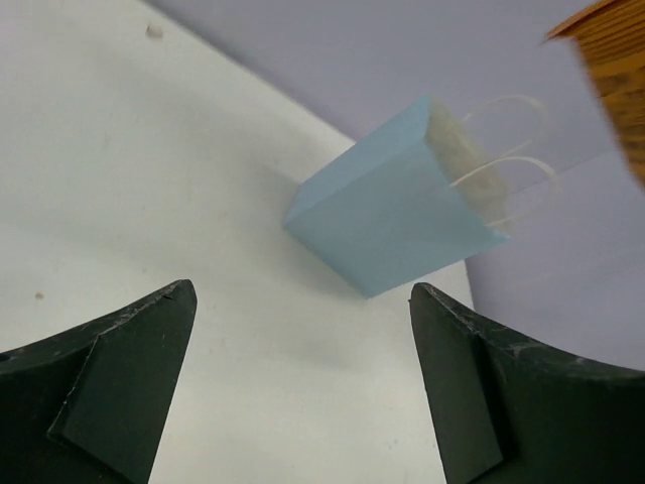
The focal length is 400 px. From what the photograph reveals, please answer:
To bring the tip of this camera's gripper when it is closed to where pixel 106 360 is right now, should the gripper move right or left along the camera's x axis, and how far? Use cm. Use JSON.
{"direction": "left", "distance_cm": 4.2}

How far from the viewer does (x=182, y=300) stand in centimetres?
13.8

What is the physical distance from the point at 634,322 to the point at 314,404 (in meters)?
0.65

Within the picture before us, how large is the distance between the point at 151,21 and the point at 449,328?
2.269 ft

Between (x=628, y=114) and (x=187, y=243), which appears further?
(x=187, y=243)

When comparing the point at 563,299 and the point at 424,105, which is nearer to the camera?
the point at 424,105

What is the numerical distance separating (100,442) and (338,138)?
2.624 feet

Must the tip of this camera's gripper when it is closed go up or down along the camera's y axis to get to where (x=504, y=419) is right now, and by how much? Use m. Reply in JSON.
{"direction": "down", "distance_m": 0.017}

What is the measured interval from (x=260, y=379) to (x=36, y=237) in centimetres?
29.8

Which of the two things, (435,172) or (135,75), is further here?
(135,75)

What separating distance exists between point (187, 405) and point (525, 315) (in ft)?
2.57

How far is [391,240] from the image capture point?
0.57 m

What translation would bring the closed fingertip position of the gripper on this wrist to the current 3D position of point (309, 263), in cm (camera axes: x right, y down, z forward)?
(-0.3, 1.2, 49.0)

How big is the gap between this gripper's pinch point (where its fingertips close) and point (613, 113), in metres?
0.28

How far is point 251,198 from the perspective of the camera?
0.61 metres

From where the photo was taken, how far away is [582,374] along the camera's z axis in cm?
6.1

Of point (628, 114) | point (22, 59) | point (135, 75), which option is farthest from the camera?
point (135, 75)

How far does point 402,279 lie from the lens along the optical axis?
63.0 centimetres

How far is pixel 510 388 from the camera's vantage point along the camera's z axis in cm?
7.2

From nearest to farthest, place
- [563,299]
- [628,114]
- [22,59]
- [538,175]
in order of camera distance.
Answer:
[628,114]
[22,59]
[563,299]
[538,175]

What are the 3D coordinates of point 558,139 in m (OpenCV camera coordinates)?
(0.540, -0.235, 0.866)

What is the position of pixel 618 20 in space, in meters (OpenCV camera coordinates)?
(0.196, -0.146, 0.254)

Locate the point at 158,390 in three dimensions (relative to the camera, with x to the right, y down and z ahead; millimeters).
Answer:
(-47, 43, 118)

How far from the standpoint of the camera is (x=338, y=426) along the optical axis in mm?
555

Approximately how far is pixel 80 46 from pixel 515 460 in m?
0.63

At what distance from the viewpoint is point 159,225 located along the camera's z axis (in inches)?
19.37

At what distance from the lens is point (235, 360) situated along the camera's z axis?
491mm
